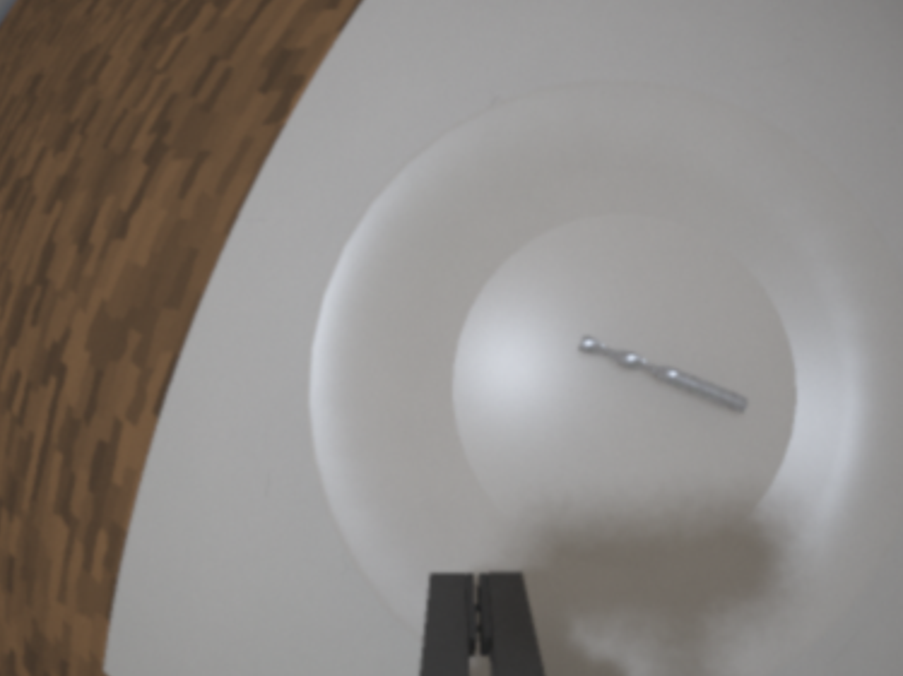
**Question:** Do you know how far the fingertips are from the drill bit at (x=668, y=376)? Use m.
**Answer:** It measures 0.089 m.

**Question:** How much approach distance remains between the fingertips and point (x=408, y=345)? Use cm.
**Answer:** I'd say 7.6 cm.

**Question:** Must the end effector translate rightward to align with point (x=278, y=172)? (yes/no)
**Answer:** No

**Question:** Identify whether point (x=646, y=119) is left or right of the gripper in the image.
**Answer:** Right, that's it.

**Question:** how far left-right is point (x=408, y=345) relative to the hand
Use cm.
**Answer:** It's 2.0 cm to the left.

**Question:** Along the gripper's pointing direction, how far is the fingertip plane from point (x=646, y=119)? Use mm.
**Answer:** Point (x=646, y=119): 100 mm.

